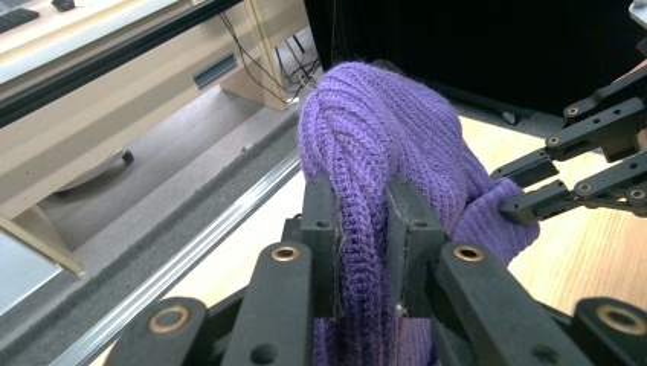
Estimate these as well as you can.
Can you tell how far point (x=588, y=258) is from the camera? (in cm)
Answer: I'd say 36.9 centimetres.
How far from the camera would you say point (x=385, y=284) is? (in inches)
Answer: I'd say 3.7 inches.
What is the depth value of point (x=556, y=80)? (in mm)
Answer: Roughly 1171 millimetres from the viewpoint.
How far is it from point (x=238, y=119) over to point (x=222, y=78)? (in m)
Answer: Around 0.337 metres, point to point.
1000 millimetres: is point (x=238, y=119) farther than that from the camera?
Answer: Yes
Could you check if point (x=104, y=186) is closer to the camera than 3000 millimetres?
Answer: Yes
